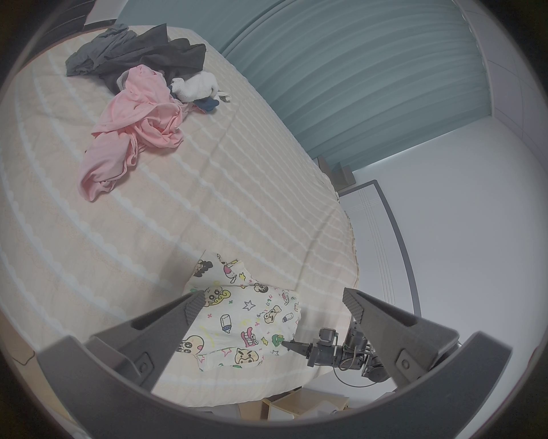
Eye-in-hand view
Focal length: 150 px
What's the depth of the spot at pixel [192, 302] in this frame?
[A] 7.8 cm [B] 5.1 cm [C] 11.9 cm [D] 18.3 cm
A
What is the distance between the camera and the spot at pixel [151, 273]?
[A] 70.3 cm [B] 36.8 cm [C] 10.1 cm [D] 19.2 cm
D
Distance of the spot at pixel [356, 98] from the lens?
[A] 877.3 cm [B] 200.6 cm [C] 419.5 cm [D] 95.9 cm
D
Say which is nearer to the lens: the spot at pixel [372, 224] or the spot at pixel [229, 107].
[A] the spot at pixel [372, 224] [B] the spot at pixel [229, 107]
B
